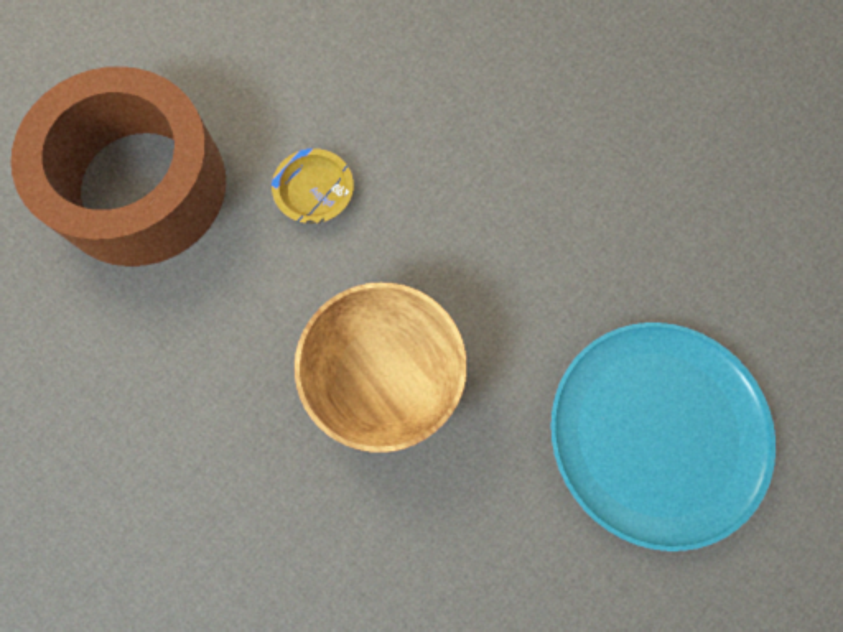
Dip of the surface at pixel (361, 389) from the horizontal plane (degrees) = 0
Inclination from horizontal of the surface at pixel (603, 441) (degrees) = 0
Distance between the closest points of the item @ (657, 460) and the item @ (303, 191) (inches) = 7
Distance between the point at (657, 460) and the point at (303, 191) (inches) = 11
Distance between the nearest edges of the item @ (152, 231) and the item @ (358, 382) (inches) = 4
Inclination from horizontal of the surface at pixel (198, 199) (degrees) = 90
